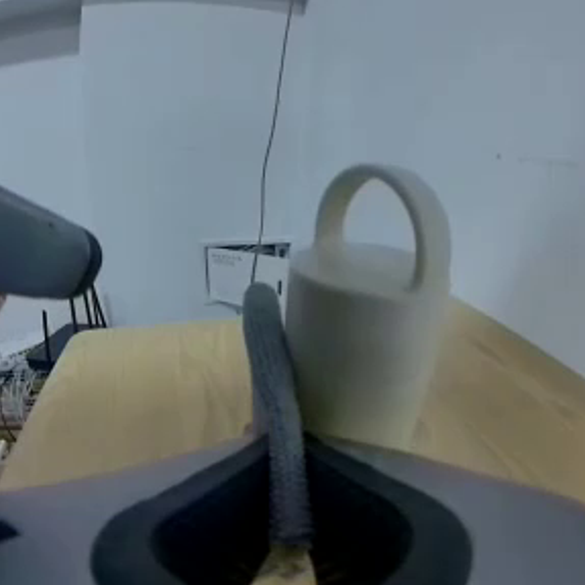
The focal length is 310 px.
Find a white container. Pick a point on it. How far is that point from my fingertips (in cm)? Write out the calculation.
Where the fingertips would meet: at (268, 427), depth ≈ 10.7 cm
White container: at (363, 314), depth ≈ 8.2 cm
Forward = object depth - fingertip depth = 8.2 - 10.7 = -2.5 cm
Right of the fingertips ≈ 2.8 cm
Down from the fingertips ≈ -4.4 cm
Distance = √(forward² + right² + down²) = √((-2.5)² + 2.8² + (-4.4)²) = 5.8 cm
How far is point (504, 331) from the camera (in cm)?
39.7
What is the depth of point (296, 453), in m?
0.08
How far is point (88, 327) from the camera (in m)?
0.86
